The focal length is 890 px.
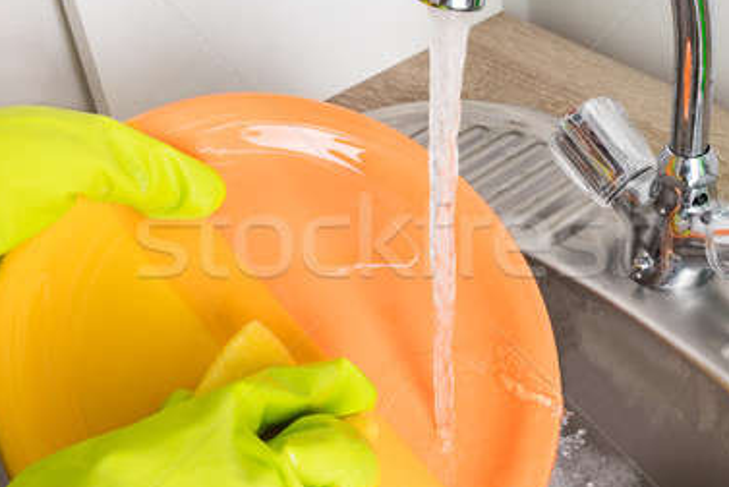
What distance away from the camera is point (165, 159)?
539 millimetres

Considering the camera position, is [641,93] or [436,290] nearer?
[436,290]

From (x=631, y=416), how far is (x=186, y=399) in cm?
31

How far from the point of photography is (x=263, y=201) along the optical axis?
1.91 feet

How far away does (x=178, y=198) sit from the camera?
550 millimetres

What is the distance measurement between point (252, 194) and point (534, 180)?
0.21m

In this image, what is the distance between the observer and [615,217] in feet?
2.03

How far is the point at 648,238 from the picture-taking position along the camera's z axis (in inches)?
21.7

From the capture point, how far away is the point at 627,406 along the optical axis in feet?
1.98

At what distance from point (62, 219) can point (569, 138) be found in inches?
11.8

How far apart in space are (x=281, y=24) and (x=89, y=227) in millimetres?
262

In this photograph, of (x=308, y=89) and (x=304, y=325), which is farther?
(x=308, y=89)

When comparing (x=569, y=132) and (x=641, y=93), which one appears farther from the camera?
(x=641, y=93)

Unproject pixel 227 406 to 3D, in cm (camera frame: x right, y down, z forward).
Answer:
(-6, 7, 40)

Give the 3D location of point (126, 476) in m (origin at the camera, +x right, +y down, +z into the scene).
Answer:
(-0.09, 0.09, 0.36)

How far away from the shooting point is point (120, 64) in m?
0.68

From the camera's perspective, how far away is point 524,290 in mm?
531

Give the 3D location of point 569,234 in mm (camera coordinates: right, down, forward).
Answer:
(143, -6, 618)

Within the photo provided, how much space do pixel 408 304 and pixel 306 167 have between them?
0.12 metres

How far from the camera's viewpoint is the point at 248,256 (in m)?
0.57

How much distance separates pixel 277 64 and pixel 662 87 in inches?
12.4
